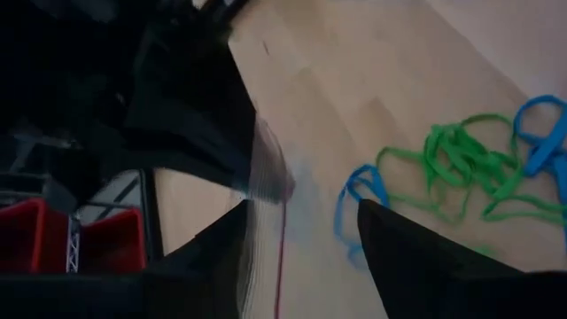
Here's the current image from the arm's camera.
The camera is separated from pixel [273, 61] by 0.392 meters.
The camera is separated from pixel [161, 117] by 0.105 meters.
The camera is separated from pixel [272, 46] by 0.400 meters.
